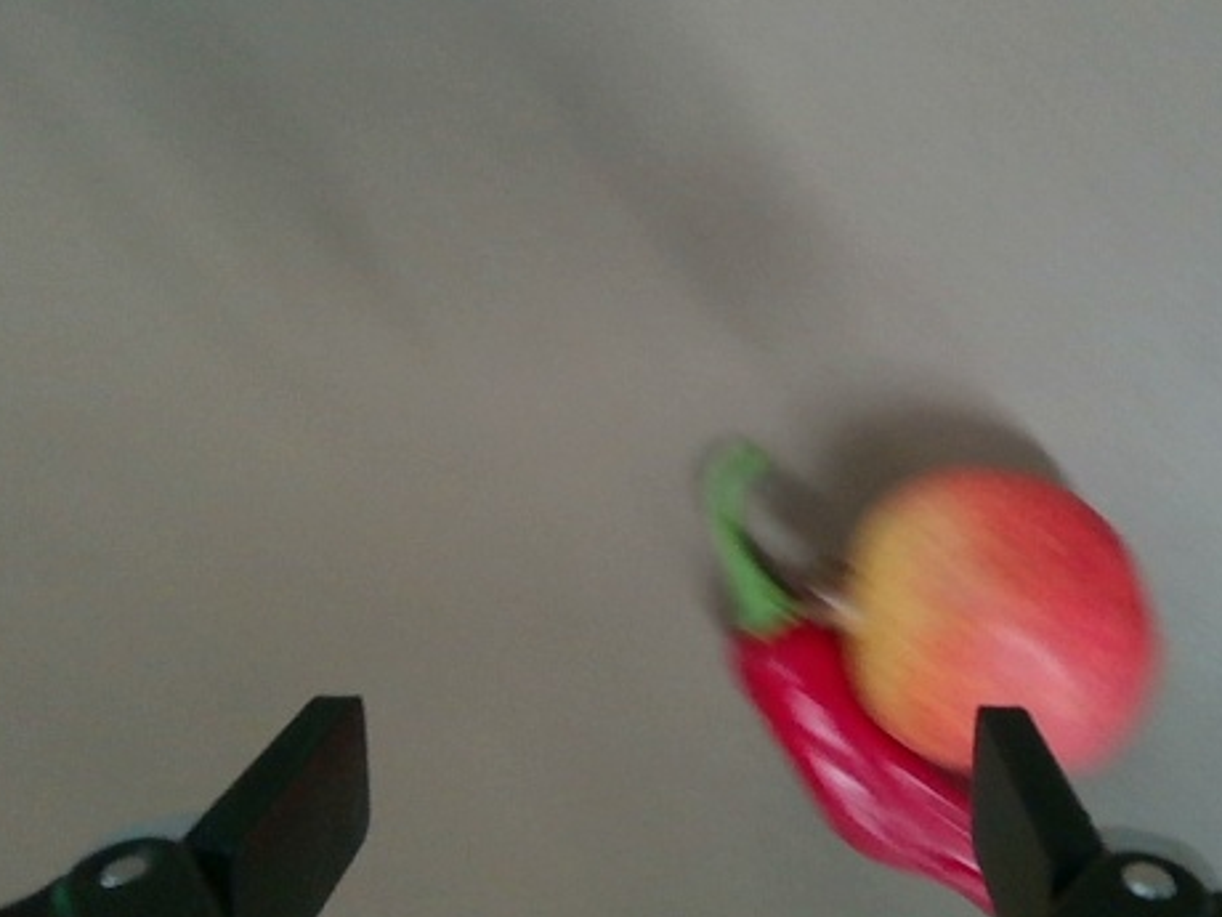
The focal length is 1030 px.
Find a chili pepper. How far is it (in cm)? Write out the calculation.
Pixel: (896, 804)
Opposite edges: (704, 490), (949, 886)
Size in pixels = √((949 − 704)² + (886 − 490)²) = 466 px
Physical size ≈ 13.2 cm
Distance = focal length × physical size / size in pixels = 1030 × 13.2 / 466 = 29.2 cm
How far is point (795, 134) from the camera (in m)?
0.281
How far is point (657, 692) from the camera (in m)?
0.323
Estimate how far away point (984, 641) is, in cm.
23.4
